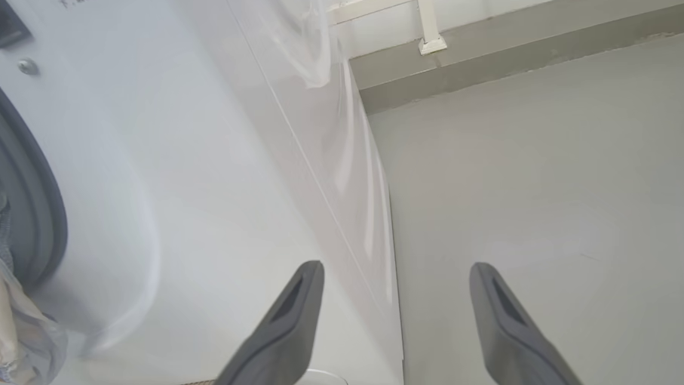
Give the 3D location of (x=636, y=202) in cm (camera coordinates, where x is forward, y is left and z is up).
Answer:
(51.1, -44.2, -1.2)

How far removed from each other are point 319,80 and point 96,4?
23.0 cm

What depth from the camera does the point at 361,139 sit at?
55.1 cm

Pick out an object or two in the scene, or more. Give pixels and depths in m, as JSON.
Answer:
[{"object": "white railing", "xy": [432, 17], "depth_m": 0.995}]

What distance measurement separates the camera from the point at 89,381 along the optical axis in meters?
0.38

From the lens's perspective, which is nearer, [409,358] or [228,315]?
[228,315]

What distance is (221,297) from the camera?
291 mm

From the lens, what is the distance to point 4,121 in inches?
9.05

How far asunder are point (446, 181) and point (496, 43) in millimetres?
469

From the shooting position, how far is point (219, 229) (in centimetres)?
24.8

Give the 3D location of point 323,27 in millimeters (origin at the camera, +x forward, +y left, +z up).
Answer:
(480, 20, 197)

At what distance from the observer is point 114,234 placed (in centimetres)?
28.1

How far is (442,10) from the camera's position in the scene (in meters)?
1.06

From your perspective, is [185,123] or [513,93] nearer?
[185,123]

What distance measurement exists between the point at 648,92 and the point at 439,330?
2.201 feet

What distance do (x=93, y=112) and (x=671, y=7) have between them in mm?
1151

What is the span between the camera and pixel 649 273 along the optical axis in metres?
0.42

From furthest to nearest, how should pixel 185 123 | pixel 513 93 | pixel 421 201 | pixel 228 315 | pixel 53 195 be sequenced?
pixel 513 93, pixel 421 201, pixel 228 315, pixel 53 195, pixel 185 123
